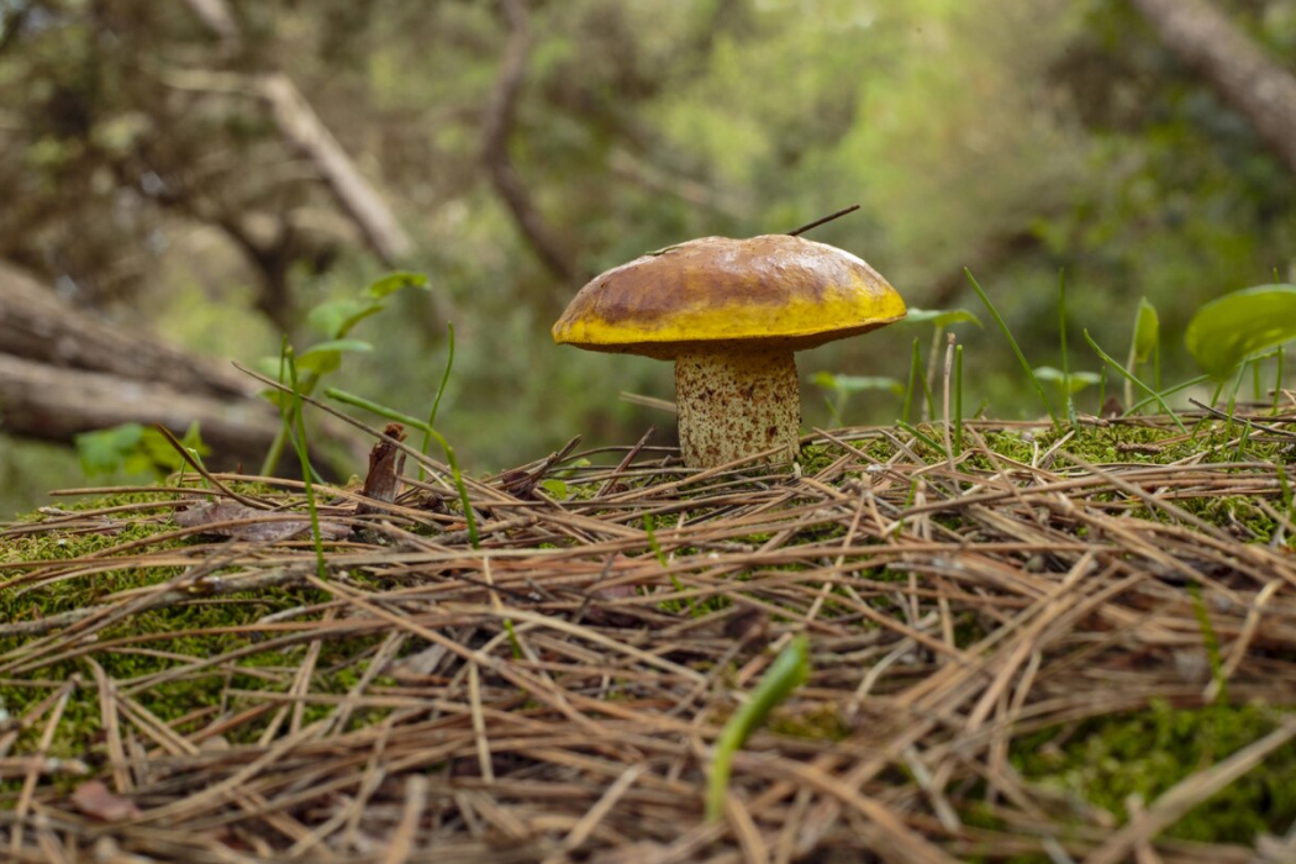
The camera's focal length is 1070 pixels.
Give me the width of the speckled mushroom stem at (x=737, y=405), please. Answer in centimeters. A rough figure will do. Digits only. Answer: 3
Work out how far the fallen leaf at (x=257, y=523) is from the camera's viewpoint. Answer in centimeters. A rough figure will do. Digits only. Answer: 25
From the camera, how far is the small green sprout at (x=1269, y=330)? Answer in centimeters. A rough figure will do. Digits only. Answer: 19
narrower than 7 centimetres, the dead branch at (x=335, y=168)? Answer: yes
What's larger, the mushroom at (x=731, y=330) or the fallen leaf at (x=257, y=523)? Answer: mushroom
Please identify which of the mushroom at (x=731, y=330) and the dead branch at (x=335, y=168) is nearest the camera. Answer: mushroom
